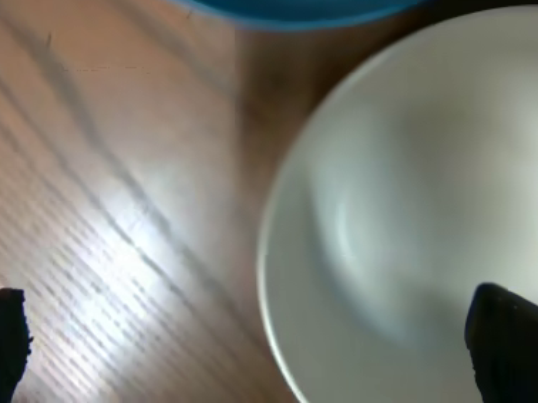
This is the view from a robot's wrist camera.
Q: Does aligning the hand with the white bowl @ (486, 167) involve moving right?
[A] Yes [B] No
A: [A]
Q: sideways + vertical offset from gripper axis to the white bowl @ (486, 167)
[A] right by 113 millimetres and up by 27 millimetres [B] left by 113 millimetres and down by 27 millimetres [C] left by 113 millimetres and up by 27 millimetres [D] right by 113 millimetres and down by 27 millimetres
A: [D]
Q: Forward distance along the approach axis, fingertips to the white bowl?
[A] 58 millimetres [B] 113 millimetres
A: [B]
